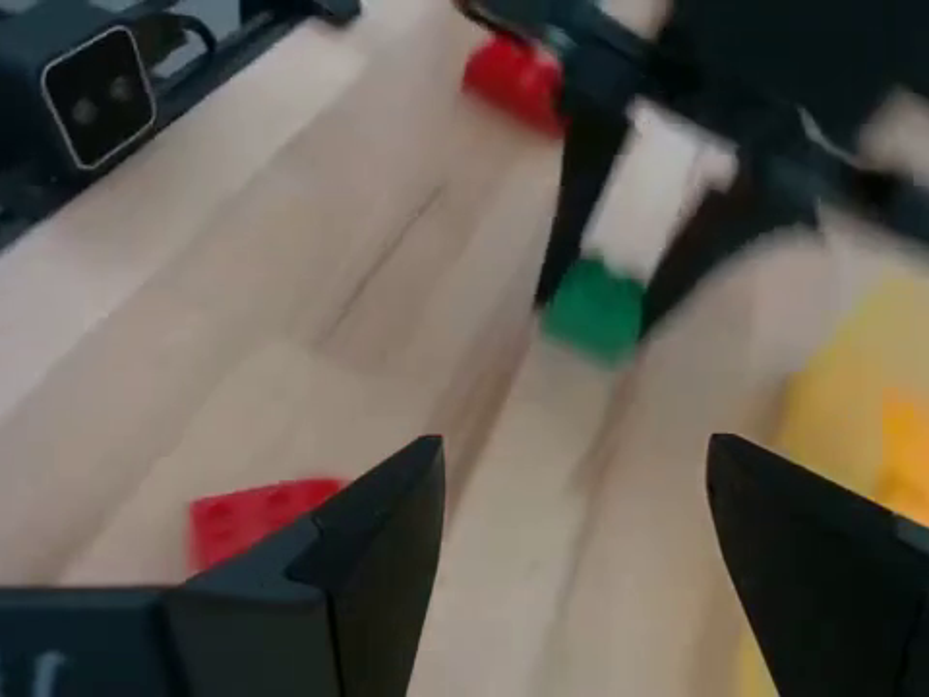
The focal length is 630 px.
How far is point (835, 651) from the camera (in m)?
0.070
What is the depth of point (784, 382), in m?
0.289
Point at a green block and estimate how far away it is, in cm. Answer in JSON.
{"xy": [595, 310], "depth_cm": 21.8}
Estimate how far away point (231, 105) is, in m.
0.282
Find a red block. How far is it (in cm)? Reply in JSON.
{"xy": [233, 519], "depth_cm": 17.1}
